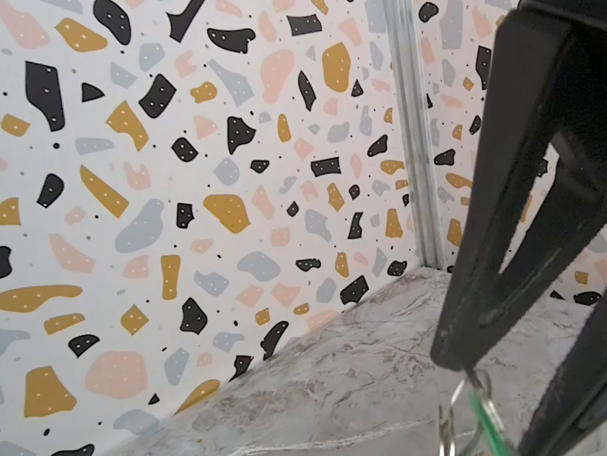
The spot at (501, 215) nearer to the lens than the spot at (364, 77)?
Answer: Yes
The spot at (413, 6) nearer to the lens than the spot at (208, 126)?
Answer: No
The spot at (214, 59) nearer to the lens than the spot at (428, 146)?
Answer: Yes
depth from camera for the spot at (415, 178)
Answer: Close to 833 millimeters.
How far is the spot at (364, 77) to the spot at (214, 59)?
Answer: 235 millimeters or so.
